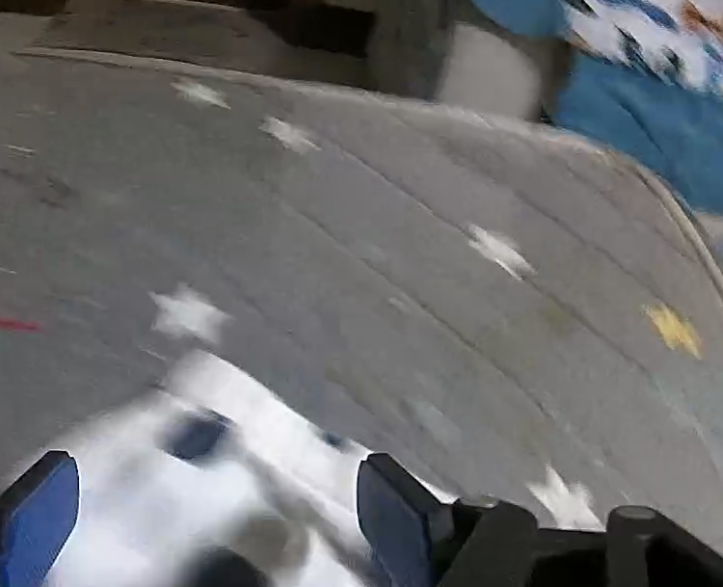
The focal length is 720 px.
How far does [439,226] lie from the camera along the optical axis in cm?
30.1

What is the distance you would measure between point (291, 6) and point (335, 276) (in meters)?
1.853

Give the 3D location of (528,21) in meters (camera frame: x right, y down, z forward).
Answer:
(0.288, -0.438, 1.098)

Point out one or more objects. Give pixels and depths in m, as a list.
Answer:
- grey starred worktop (121,225): 0.255 m

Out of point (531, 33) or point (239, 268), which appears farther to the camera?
point (531, 33)

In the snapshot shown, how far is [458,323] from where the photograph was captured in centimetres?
25.9

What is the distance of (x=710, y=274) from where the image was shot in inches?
13.02

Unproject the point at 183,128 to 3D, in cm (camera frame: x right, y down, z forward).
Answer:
(-7.9, -7.5, 31.2)

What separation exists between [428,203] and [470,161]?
0.168ft

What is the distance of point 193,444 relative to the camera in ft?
0.575

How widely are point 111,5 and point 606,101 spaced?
1.478 m

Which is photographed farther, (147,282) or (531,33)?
(531,33)

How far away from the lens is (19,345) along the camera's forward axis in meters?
0.203

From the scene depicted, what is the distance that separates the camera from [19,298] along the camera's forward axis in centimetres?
21.7

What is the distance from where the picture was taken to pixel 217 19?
2007 mm

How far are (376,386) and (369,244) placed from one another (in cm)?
7.2

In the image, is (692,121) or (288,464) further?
(692,121)

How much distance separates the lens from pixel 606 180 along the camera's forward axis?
1.219 ft
